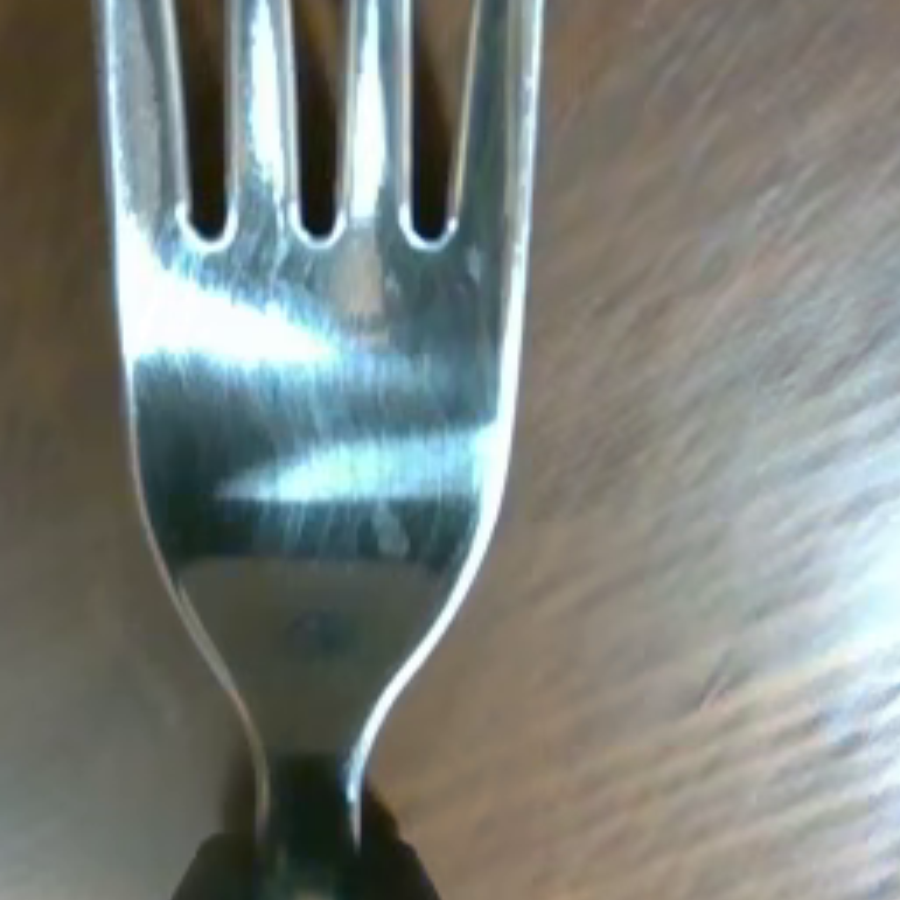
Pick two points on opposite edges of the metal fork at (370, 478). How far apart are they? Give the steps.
Actual size: about 2.4 cm
Edge pixels: (138, 478), (502, 478)
Apparent size = 502 - 138 = 364 px
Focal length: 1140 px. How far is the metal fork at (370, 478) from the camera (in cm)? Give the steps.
Distance from the camera = focal length * actual size / apparent size = 1140 * 2.4 / 364 = 7.5 cm
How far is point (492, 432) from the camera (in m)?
0.075
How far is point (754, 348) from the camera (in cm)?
7.5
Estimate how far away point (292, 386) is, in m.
0.073
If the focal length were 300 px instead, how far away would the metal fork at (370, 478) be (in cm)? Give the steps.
Distance from the camera = focal length * actual size / apparent size = 300 * 2.4 / 364 = 2.0 cm
